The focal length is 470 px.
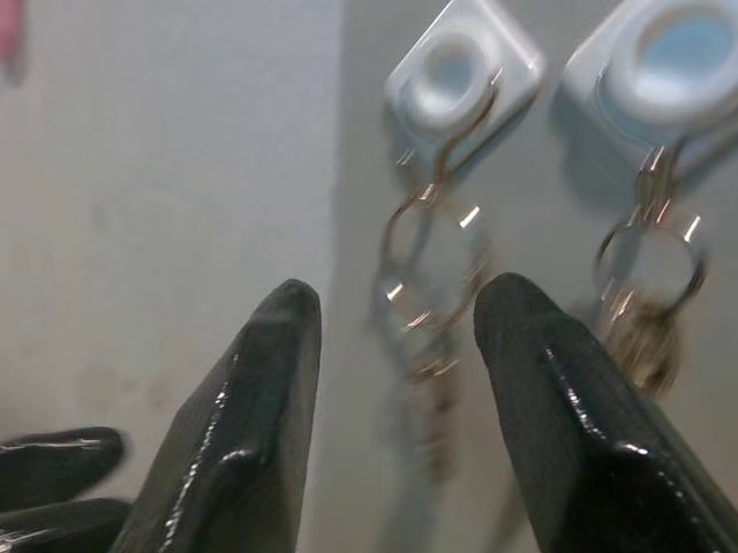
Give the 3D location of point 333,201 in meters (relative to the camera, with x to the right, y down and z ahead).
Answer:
(-0.013, -0.029, 0.184)

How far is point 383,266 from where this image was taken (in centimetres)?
16.6

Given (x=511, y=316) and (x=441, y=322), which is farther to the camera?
(x=441, y=322)

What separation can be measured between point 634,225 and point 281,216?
0.140 metres

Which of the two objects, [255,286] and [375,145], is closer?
[375,145]

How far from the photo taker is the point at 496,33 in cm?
12.7

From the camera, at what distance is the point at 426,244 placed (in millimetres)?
152

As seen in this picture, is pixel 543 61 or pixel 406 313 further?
pixel 406 313

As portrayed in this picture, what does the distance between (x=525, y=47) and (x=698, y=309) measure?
0.078 metres

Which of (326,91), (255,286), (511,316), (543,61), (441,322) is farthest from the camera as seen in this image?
(255,286)

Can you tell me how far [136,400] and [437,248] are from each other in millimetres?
274

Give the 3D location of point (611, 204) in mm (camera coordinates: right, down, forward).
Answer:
(60, -17, 114)

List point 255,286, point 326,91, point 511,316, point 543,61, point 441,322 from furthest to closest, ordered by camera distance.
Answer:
1. point 255,286
2. point 326,91
3. point 441,322
4. point 543,61
5. point 511,316

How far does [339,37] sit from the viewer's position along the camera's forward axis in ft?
0.577

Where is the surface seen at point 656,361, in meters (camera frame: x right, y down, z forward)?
(0.067, 0.020, 0.108)

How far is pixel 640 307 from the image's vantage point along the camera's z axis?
111mm

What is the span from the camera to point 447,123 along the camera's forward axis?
0.141 metres

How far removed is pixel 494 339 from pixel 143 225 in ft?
0.888

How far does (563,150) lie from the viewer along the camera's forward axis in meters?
0.122

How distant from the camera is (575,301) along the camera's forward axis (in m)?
0.121

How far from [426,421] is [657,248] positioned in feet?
0.288

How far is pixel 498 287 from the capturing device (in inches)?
4.09

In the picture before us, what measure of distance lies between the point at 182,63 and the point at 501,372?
9.69 inches
